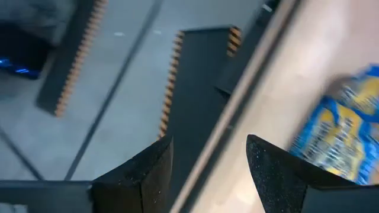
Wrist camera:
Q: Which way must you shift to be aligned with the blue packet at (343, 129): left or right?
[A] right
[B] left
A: A
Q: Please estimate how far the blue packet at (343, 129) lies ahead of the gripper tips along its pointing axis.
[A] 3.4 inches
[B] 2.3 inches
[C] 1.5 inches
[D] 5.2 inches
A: D
